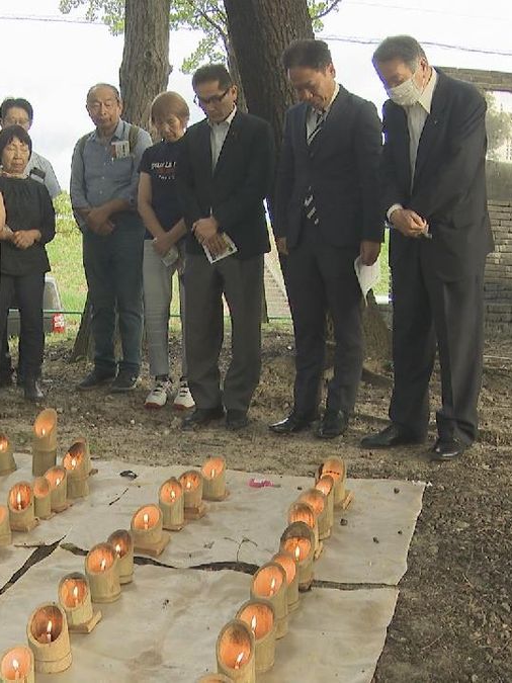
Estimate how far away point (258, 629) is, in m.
2.572
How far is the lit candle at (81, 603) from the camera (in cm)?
280.3
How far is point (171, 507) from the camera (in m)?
3.641
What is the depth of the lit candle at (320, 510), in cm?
353.3
